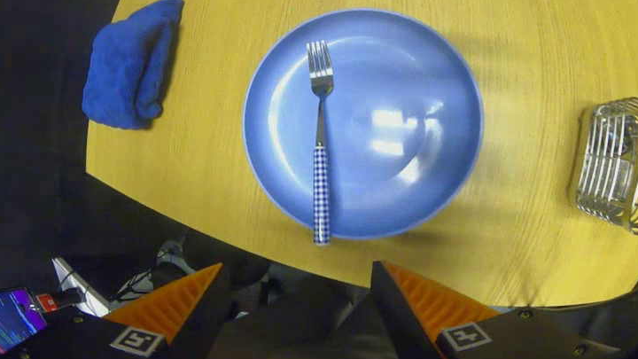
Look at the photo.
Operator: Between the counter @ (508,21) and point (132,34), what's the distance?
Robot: 15.6 inches
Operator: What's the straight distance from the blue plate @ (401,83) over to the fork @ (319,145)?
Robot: 3.7 inches
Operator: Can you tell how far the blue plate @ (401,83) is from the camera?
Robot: 8.8 inches
